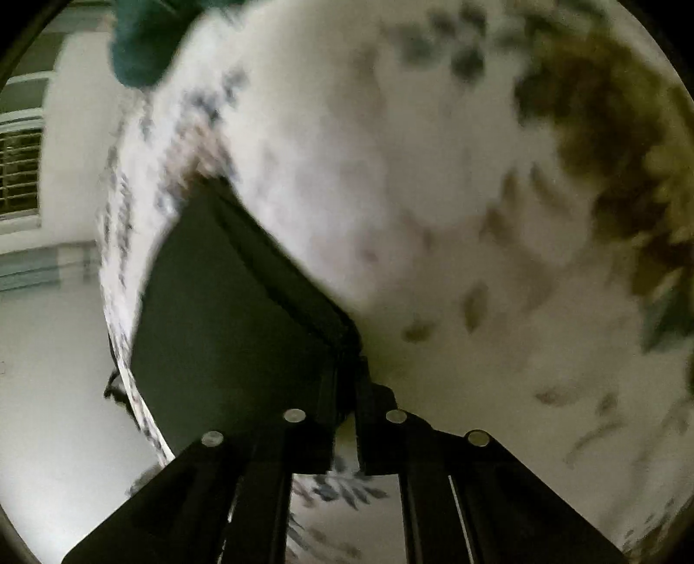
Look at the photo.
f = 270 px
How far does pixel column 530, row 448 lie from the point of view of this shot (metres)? Maybe 0.10 m.
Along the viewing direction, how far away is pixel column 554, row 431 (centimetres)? Roughly 9 cm from the viewpoint.
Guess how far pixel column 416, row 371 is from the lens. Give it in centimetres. The camera is 13 cm from pixel column 416, row 371.
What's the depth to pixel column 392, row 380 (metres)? I'd say 0.14 m.
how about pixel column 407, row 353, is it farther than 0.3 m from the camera No
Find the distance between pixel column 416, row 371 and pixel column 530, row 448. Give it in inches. I get 3 in.
